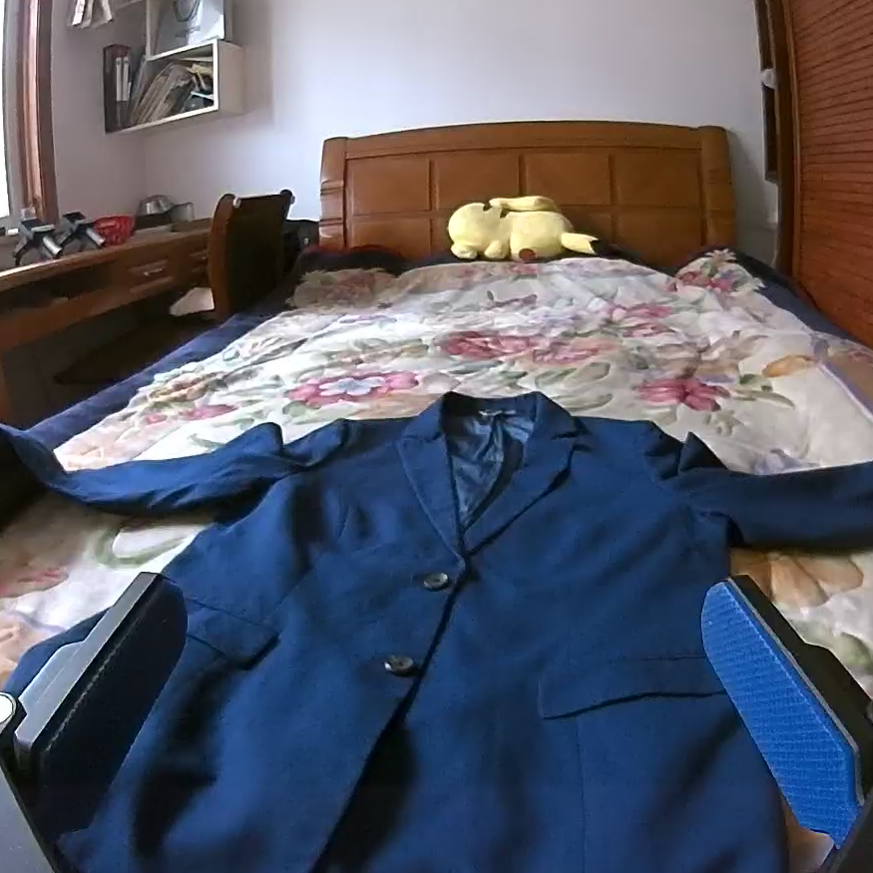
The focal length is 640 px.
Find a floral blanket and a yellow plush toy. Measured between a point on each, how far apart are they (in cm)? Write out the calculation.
Floral blanket: pixel (379, 333), depth ≈ 139.4 cm
Yellow plush toy: pixel (512, 225), depth ≈ 191.8 cm
Difference across the image ≈ 53.9 cm
Depth difference = 191.8 − 139.4 = 52.4 cm
Distance = √(difference across the image² + depth difference²) = √(53.9² + 52.4²) = 75.2 cm
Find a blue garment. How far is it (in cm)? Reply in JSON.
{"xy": [424, 711], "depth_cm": 29.9}
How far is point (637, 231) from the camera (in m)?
2.030
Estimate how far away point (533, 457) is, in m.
0.620
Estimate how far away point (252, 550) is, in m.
0.468
